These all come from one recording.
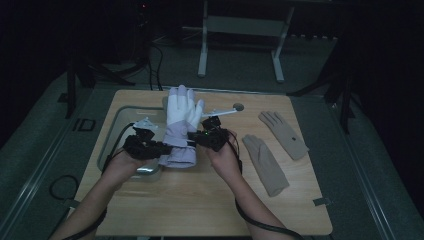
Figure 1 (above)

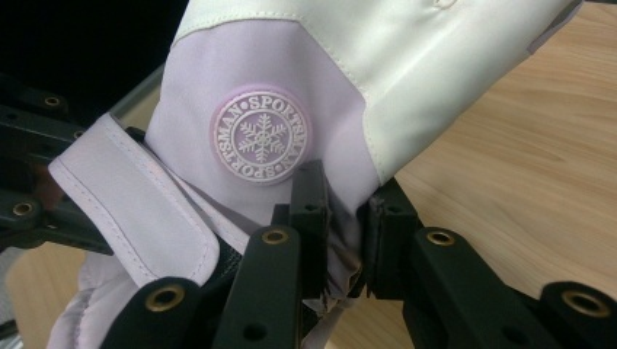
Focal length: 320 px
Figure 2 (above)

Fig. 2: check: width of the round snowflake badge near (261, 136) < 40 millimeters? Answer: yes
